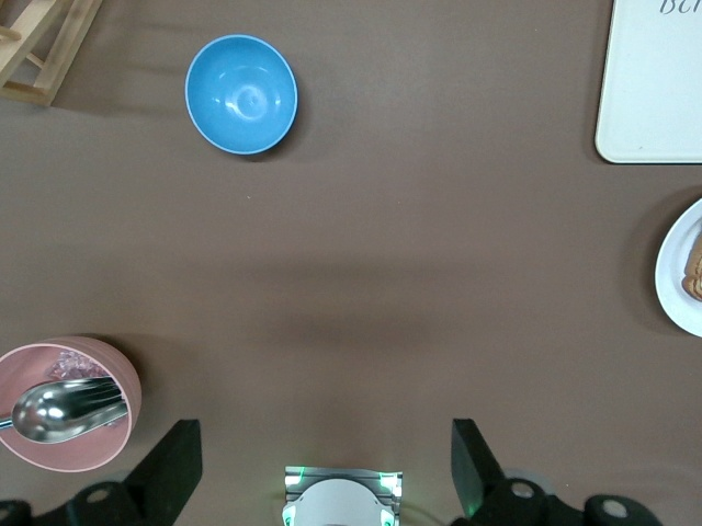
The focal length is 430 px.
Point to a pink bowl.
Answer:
(24, 376)

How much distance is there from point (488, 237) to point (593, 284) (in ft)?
0.564

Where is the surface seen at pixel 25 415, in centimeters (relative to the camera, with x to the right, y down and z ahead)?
(-45.1, 20.4, 57.9)

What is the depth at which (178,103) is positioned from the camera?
1.811ft

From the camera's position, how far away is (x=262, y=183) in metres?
0.577

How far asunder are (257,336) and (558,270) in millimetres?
449

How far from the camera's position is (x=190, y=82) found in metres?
0.499

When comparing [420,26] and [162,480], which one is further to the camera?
[420,26]

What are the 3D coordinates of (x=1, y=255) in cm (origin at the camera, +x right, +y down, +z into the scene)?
(-50.9, -1.7, 60.8)

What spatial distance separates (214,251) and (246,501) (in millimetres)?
435

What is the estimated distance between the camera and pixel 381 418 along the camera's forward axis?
2.195 ft

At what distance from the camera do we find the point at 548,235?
591 millimetres

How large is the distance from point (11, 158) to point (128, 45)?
227 mm

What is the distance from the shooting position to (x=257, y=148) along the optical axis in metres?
0.533

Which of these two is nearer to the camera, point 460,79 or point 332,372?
point 460,79

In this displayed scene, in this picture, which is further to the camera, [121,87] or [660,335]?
[660,335]

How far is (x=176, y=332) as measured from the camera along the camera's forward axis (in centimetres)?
63.6

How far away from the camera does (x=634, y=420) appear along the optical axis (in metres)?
0.664
